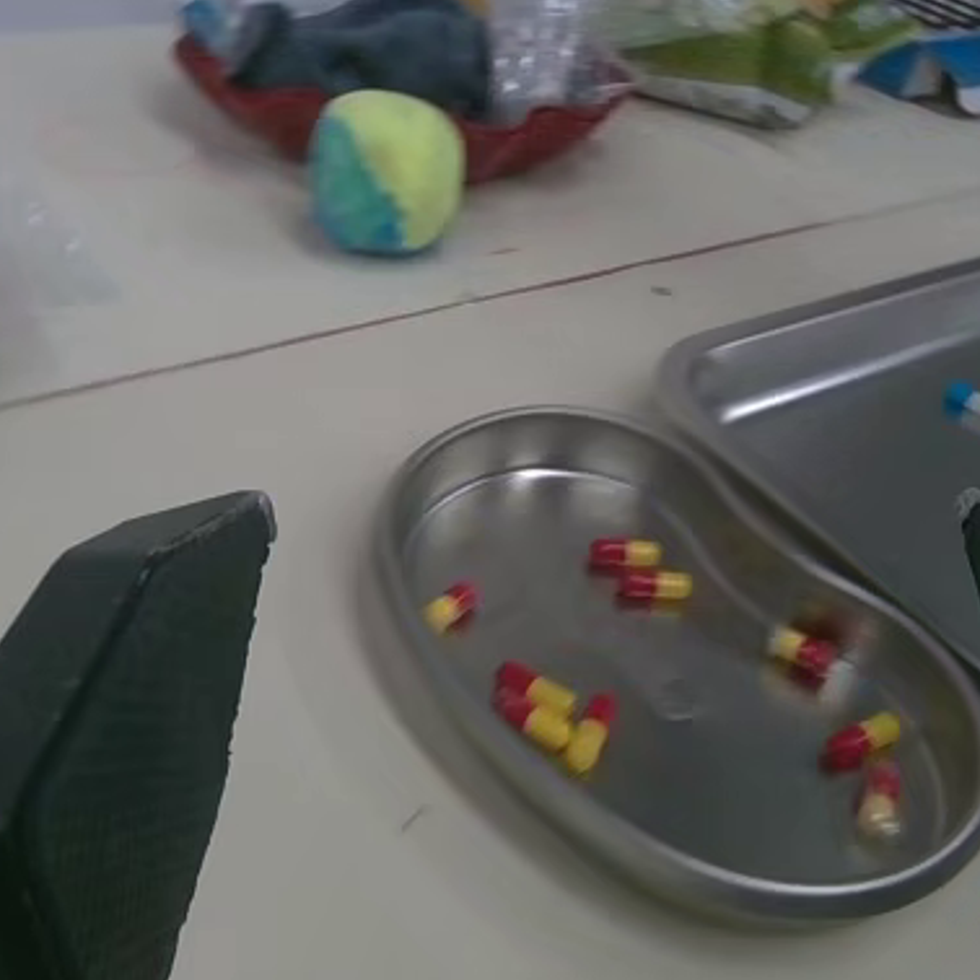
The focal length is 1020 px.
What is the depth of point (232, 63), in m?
0.464
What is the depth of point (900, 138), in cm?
67.7
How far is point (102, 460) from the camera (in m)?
0.310
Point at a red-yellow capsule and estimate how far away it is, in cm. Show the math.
Location: (545, 727)
Edge pixels: (493, 701), (568, 739)
Apparent span = sqrt((568 - 493)**2 + (739 - 701)**2) = 84 px
True span ~ 2.0 cm
Distance from the camera = focal length * true span / apparent span = 1020 * 2.0 / 84 = 24.3 cm
